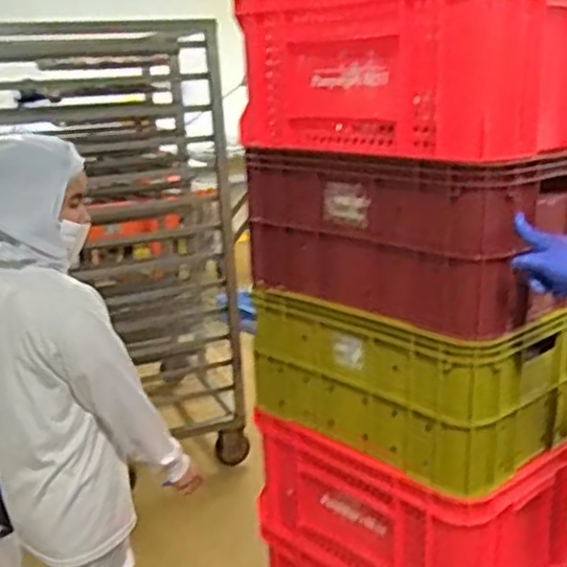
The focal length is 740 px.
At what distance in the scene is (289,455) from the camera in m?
1.355

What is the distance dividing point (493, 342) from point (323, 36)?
516 mm

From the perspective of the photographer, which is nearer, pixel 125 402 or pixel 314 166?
pixel 314 166

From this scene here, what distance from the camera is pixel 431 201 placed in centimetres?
99.9

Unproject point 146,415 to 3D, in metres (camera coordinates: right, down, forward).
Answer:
(-0.284, 0.276, 1.538)

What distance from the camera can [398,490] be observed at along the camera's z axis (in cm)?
116.5

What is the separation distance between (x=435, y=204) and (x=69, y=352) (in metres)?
0.792

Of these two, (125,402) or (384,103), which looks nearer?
(384,103)

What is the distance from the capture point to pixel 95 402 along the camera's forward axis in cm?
146.9

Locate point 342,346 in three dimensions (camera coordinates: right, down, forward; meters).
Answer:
(0.095, 0.101, 1.178)

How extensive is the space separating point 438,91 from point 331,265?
1.152 ft

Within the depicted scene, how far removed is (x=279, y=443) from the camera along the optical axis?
1368 millimetres

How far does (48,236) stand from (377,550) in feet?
2.776

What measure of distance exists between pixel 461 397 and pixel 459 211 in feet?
0.856

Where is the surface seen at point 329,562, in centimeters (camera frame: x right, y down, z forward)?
(8.3, 50.6, 132.9)

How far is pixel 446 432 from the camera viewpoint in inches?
41.98

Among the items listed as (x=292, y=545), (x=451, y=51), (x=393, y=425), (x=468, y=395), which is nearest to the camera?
(x=451, y=51)

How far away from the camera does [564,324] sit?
1.142m

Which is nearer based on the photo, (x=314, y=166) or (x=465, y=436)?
(x=465, y=436)

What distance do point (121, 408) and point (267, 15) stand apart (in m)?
0.815

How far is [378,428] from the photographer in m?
1.181

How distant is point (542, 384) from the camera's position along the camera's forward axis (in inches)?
44.50

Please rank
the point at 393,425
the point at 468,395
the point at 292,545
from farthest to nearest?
the point at 292,545, the point at 393,425, the point at 468,395
